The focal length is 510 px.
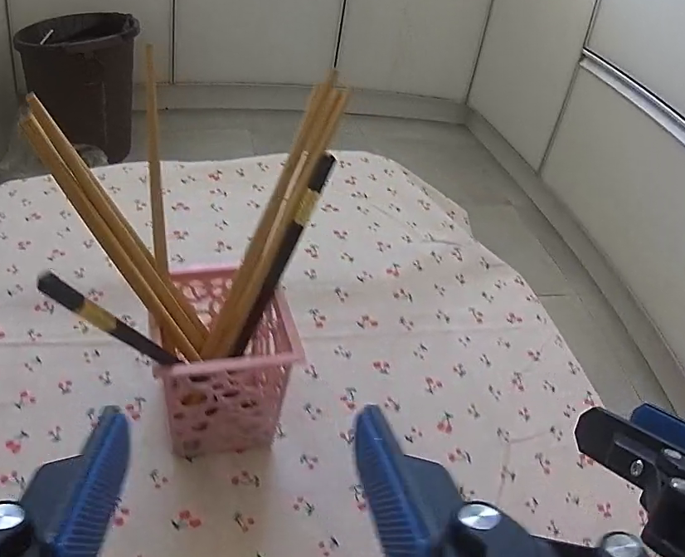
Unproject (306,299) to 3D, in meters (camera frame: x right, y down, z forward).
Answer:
(-0.030, 0.017, 0.421)

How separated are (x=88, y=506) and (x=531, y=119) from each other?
1231mm

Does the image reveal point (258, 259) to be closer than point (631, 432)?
No

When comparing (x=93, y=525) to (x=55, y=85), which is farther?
(x=55, y=85)

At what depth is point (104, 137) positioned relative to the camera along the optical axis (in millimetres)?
908

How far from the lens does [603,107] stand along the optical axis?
88.9 cm

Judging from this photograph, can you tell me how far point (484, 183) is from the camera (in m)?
1.22

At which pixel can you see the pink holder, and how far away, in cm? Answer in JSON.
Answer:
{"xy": [231, 398], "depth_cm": 27.0}

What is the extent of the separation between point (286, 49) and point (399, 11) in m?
0.30

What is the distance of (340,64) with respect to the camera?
47.98 inches

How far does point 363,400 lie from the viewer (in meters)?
0.36

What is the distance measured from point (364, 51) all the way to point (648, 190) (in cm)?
75.7

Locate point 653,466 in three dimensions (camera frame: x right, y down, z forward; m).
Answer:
(0.100, 0.056, 0.131)

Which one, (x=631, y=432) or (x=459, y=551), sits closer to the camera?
(x=459, y=551)

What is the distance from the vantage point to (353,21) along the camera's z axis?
1141 mm

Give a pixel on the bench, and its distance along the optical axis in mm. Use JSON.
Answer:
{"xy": [452, 332], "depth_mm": 434}

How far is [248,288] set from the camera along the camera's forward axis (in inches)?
11.02

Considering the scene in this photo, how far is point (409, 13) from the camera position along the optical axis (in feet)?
3.80

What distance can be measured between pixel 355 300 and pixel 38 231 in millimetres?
303
